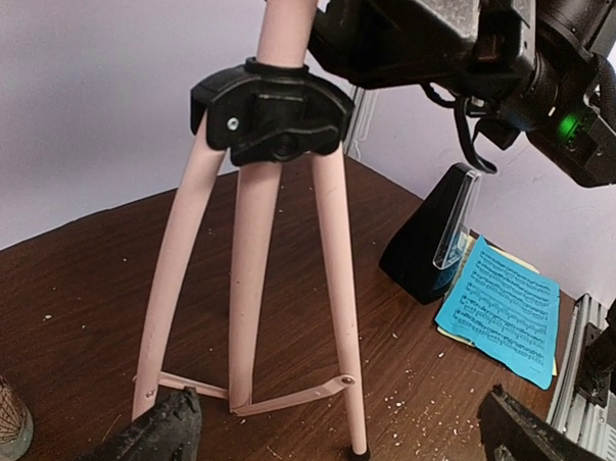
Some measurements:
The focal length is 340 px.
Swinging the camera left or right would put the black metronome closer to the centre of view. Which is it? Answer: right
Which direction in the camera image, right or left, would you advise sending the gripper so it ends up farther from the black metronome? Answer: left
